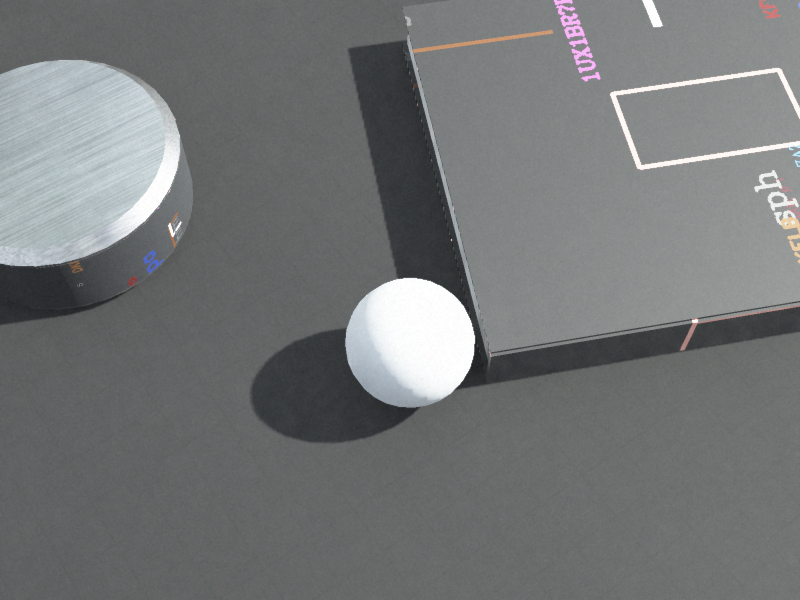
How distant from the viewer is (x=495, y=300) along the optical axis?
34.4 cm

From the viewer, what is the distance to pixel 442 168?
0.386 metres

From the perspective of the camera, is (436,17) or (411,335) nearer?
(411,335)

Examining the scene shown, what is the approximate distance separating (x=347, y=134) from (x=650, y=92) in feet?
0.362

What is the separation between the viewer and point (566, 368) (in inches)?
13.89

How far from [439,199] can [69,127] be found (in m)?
0.128

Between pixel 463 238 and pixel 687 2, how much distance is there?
5.41 inches

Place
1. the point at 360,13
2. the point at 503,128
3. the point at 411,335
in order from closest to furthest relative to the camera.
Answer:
the point at 411,335, the point at 503,128, the point at 360,13

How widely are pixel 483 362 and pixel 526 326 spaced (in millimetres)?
23

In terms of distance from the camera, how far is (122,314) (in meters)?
0.364

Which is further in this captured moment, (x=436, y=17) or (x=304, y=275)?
(x=436, y=17)

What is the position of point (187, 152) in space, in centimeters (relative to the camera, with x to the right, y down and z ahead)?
(-7.8, -5.4, 39.8)

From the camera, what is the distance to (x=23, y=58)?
421 millimetres

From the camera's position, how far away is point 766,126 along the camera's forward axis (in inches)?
14.93

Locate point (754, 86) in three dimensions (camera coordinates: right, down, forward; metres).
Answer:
(0.127, -0.076, 0.388)

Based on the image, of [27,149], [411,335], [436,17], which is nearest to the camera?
[411,335]

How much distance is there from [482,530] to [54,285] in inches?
6.12

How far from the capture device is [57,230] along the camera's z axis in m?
0.339

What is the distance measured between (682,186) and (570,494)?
0.112 m

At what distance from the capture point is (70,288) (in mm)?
350

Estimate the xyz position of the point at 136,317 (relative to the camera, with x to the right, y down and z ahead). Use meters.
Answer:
(-0.088, 0.006, 0.364)

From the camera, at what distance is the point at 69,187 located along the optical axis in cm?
34.7

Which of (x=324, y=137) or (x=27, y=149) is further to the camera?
(x=324, y=137)
